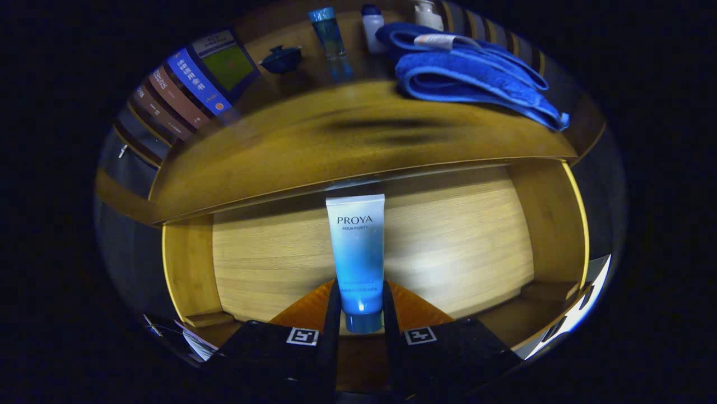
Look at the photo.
(1) If you measured straight from the open wooden drawer at (476, 235) to the tabletop at (336, 146) with a ruler, what would you get?
Solution: ~18.7 cm
(2) If you measured straight from the spot at (452, 258) to the spot at (429, 142) with a ruler, what would you get?
Solution: ~14.7 cm
(3) If you measured straight from the spot at (285, 316) to the spot at (312, 115) with a ruler, what would you get?
Solution: ~16.6 cm
